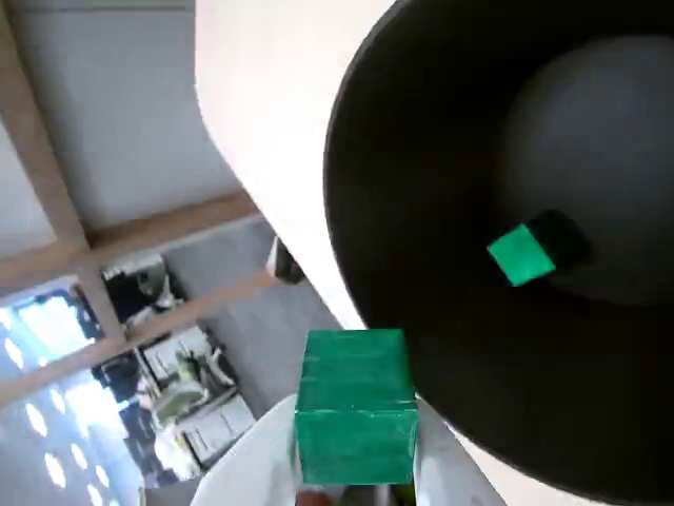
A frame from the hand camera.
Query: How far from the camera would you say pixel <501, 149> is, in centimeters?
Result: 16.9 centimeters.
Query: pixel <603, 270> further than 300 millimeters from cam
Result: No.
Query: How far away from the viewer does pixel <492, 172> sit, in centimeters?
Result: 17.5 centimeters.
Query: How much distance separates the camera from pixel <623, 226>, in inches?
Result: 5.9 inches.
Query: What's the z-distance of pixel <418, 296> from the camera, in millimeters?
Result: 168 millimeters.
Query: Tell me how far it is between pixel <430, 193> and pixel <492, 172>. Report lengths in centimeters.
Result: 3.5 centimeters.
